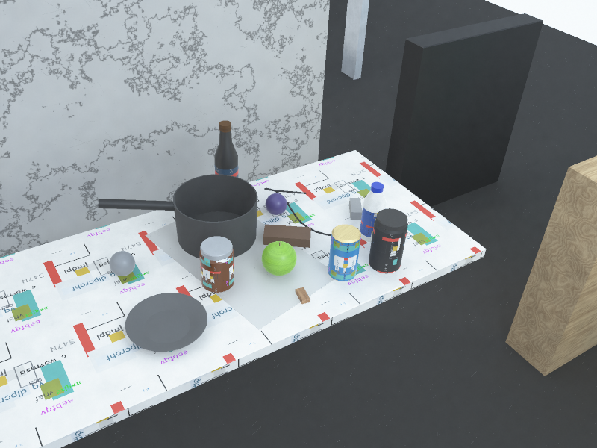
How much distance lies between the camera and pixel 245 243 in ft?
4.89

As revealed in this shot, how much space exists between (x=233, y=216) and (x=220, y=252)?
0.29 metres

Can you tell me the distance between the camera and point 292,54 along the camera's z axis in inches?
72.93

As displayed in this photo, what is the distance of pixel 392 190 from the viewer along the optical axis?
5.736 ft

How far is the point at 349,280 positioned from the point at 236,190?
376 mm

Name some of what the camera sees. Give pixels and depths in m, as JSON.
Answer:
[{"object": "bottle", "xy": [371, 210], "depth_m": 1.503}, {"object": "jar", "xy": [216, 264], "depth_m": 1.334}, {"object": "plate", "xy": [166, 322], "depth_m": 1.309}]

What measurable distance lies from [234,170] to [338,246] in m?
0.38

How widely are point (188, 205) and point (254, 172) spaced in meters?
0.49

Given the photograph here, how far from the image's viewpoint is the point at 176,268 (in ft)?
4.76

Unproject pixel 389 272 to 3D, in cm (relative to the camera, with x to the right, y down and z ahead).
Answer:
(21.2, 11.2, 145.9)

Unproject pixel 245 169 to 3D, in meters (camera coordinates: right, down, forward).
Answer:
(-0.170, -0.175, 1.992)

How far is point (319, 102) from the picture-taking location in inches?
79.19

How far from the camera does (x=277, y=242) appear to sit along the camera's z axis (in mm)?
1428

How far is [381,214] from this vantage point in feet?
4.64

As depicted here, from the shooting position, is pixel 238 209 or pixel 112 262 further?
pixel 238 209

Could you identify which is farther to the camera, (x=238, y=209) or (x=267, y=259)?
(x=238, y=209)

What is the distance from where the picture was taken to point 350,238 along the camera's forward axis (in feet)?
4.50

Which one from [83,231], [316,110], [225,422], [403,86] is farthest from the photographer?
[403,86]
